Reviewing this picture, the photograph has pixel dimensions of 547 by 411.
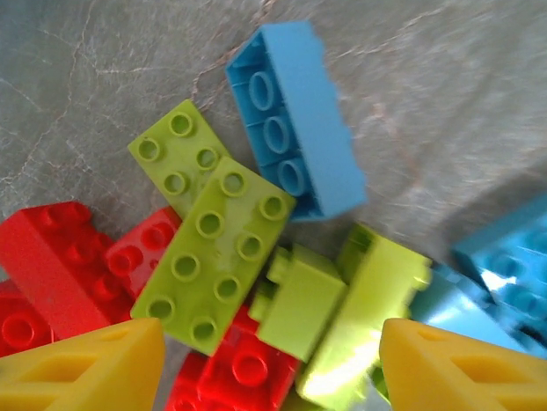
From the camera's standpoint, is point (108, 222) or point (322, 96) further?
point (108, 222)

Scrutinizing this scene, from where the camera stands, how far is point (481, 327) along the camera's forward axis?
0.387 ft

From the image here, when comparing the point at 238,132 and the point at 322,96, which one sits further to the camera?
the point at 238,132

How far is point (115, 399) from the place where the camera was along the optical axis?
6.5 centimetres

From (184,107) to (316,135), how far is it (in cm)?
5.6

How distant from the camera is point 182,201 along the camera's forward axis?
137 mm

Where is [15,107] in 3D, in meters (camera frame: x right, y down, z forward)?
(-0.110, -0.042, 0.144)

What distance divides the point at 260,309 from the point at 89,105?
0.110 metres

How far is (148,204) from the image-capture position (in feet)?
0.485

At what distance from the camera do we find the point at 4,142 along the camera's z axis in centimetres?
14.6

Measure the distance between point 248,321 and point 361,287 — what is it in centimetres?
4.4

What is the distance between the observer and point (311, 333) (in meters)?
0.121

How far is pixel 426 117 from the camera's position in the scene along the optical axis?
5.61 inches

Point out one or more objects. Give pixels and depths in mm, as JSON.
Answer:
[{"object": "lime brick", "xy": [367, 301], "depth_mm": 119}, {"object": "lime-green studded plastic brick", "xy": [215, 257], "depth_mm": 119}]

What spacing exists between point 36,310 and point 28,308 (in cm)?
1.6

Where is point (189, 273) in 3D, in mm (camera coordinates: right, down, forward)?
(-28, 23, 116)

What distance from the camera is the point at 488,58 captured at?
0.458 ft

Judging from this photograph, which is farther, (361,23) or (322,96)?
(361,23)
